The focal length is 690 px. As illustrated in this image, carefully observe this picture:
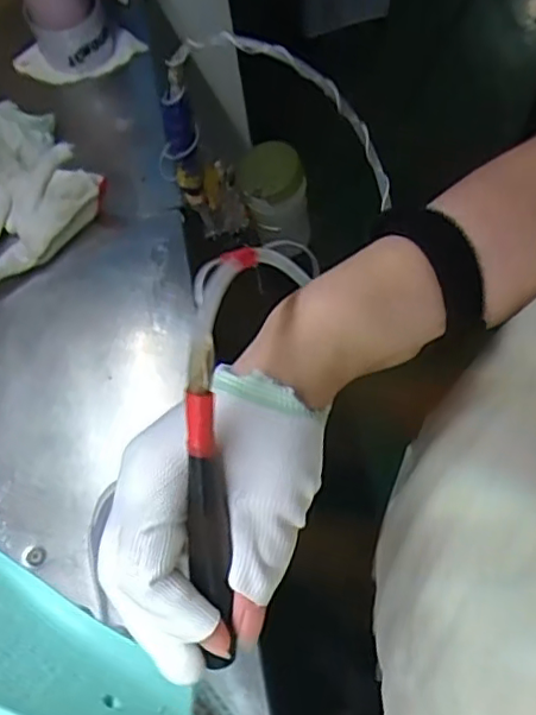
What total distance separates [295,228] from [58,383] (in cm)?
32.7

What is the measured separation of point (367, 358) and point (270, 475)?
6.8 cm

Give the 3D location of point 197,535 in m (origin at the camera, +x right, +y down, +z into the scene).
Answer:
(-0.027, 0.069, 0.265)

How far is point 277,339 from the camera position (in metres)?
0.28

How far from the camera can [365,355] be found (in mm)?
291

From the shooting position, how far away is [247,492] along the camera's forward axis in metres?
0.26

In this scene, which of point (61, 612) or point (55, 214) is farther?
point (55, 214)

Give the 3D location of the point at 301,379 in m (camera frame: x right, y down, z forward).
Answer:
(0.014, 0.009, 0.281)

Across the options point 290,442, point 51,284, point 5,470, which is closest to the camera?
point 290,442

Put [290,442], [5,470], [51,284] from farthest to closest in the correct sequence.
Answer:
[51,284], [5,470], [290,442]

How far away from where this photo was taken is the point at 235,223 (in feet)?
2.62

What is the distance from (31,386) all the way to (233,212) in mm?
298

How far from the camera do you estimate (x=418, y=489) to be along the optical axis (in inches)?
12.49

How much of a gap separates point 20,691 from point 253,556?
0.11 metres

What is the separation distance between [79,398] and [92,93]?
1.251ft

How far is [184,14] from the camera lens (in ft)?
2.96

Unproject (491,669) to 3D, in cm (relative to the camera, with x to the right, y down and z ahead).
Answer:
(7.4, 10.4, 21.9)

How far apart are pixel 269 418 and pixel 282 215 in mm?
555

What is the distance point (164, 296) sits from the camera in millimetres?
685

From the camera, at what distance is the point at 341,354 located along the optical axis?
0.29 metres

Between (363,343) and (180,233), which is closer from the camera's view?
(363,343)

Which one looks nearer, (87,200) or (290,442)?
(290,442)

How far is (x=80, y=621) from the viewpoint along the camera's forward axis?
0.31 metres
